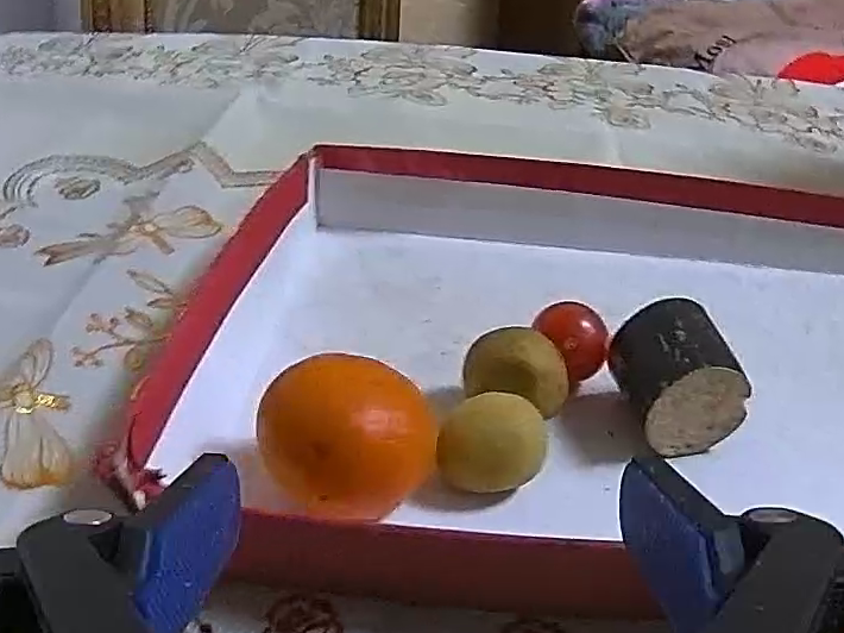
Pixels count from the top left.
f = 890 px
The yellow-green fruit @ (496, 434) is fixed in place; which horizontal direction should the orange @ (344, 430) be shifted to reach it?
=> Right
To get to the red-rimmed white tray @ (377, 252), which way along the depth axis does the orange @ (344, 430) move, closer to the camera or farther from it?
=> Farther
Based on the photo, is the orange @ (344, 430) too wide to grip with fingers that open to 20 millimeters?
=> Yep
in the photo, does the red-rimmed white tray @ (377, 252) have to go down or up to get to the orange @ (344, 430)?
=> Down
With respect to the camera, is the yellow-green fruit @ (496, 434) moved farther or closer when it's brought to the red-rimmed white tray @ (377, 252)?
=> Farther
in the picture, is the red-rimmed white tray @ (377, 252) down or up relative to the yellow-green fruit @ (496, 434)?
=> Up
